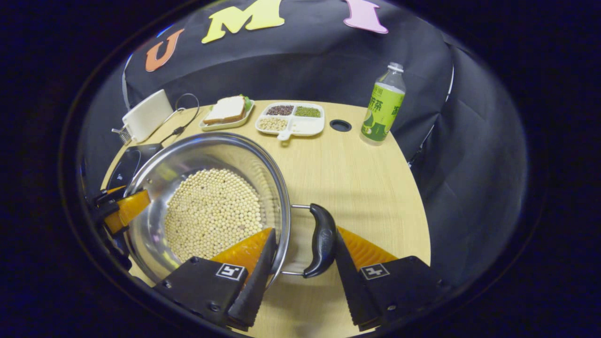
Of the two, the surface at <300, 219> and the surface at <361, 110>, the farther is the surface at <361, 110>.
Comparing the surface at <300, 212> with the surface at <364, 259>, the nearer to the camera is the surface at <364, 259>.
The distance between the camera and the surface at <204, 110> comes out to 420 mm.
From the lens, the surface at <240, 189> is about 208 mm away.
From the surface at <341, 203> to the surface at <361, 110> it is 369 mm.
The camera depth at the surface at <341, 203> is 221 mm.
